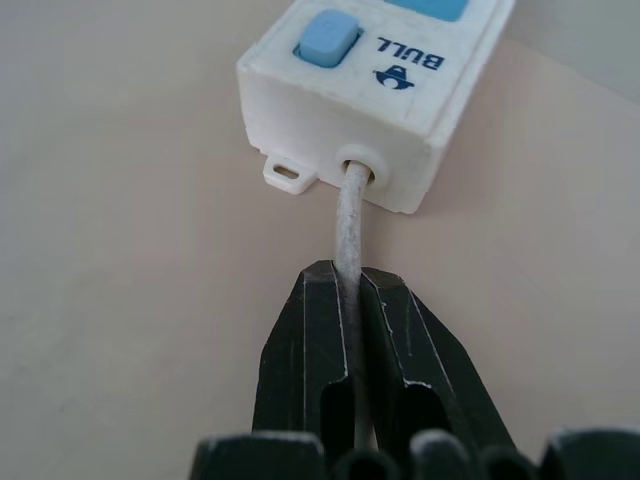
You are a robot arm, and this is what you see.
Query: what depth is the spot at column 371, row 445 at
[centimetres]
Result: The camera's distance to the spot at column 371, row 445 comes out to 7.4 centimetres.
Query: How far away does the blue switch at column 326, row 37 sit from the point where this was shot, in centimetres?
Result: Measured from the camera, the blue switch at column 326, row 37 is 11.2 centimetres away.
Query: I want to know how far the spot at column 376, row 325 is from the blue switch at column 326, row 37. [centimetres]
Result: The actual distance between the spot at column 376, row 325 and the blue switch at column 326, row 37 is close to 8.4 centimetres.
